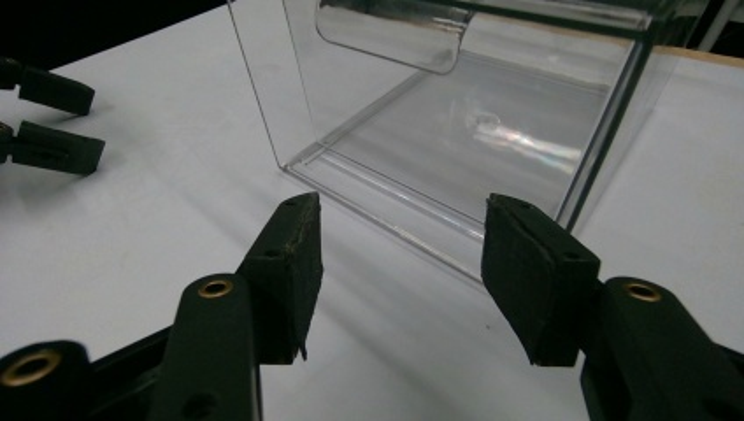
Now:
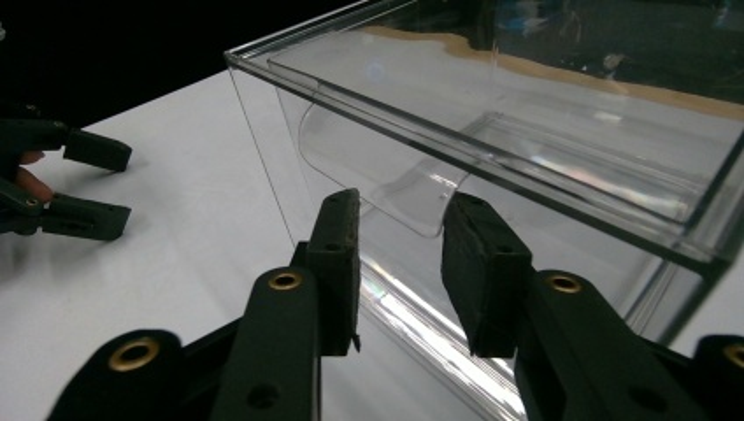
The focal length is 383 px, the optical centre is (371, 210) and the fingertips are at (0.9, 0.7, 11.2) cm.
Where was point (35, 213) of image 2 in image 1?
[5, 139]
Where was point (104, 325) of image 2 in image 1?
[92, 246]
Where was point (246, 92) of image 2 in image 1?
out of view
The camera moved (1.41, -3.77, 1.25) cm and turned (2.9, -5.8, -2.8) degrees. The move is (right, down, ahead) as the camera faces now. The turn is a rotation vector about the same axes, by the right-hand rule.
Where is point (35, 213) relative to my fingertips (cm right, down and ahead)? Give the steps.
Match in image 1: (5, 139)
Lens distortion: small
Without the rotation = (5, 139) rotated by (-2.9, 5.8, 2.8) degrees = (78, 149)
Parallax in y = 149 − 213 = -64 px
Pixels from centre = 149 − 210 = -61 px
Depth = (focal length × move down − pixels from centre × move ahead) ÷ parallax = (383 × (-3.77) − (-61) × 1.25) ÷ (-64) = (-1443.91 − (-76.25)) ÷ (-64) = -1367.66 ÷ (-64) = 21.4 cm
Right of the camera ≈ -19.0 cm
Down from the camera ≈ 0.2 cm
From the fingertips = (right, down, depth) − fingertips = (-19.0, 0.2, 21.4) − (0.9, 0.7, 11.2) = (-19.9, -0.5, 10.2) cm
Between the fingers? no
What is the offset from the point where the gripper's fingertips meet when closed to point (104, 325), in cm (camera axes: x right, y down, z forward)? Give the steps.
Match in image 1: (92, 246)
Lens distortion: small
Without the rotation = (92, 246) rotated by (-2.9, 5.8, 2.8) degrees = (145, 251)
Parallax in y = 251 − 325 = -74 px
Pixels from centre = 251 − 210 = 41 px
Depth = (focal length × move down − pixels from centre × move ahead) ÷ parallax = (383 × (-3.77) − 41 × 1.25) ÷ (-74) = (-1443.91 − 51.25) ÷ (-74) = -1495.16 ÷ (-74) = 20.2 cm
Right of the camera ≈ -14.3 cm
Down from the camera ≈ 6.1 cm
From the fingertips = (right, down, depth) − fingertips = (-14.3, 6.1, 20.2) − (0.9, 0.7, 11.2) = (-15.2, 5.4, 9.0) cm
Between the fingers? no
